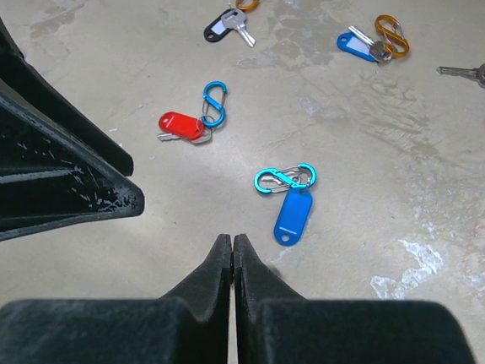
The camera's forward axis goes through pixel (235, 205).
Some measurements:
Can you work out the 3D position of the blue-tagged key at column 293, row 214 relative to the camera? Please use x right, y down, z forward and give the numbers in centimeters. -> 4.7, 0.7, 26.6
